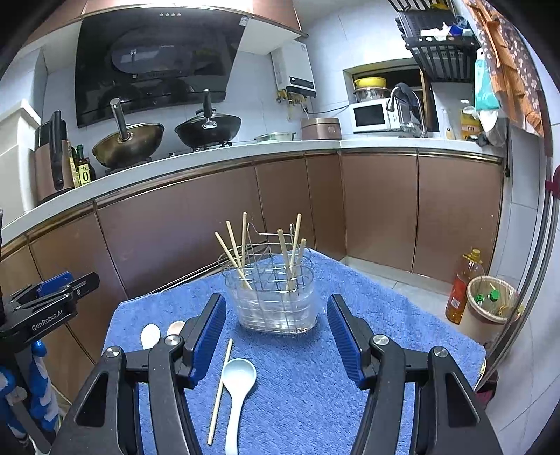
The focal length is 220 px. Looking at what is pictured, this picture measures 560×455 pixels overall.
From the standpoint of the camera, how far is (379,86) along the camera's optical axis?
1183 mm

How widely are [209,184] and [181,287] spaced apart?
0.34 metres

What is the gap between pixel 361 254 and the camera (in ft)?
4.18

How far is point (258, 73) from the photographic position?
124.2 cm

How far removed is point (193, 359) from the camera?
68 millimetres

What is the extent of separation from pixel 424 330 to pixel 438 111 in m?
1.47

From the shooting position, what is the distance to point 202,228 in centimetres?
67.7

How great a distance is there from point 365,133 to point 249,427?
1.79 metres

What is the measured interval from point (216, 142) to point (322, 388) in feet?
3.28

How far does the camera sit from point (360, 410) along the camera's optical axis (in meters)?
0.19

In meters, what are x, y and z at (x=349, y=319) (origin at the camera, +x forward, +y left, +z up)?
(0.090, -0.033, -0.035)

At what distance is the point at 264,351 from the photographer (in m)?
0.31

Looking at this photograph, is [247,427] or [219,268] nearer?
[247,427]

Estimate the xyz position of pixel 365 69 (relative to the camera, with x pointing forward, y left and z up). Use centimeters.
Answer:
(120.9, -72.1, 142.5)

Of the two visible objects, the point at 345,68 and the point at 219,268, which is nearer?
the point at 219,268

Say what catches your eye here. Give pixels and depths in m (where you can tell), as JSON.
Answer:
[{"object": "towel", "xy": [350, 301]}, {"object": "pale blue spoon", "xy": [237, 391], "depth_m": 0.235}, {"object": "oil bottle", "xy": [464, 290]}, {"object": "small bin", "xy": [491, 308]}, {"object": "loose chopstick", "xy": [221, 384], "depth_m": 0.251}]

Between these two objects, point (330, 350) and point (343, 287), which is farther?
point (343, 287)

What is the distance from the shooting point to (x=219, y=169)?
67.1 centimetres
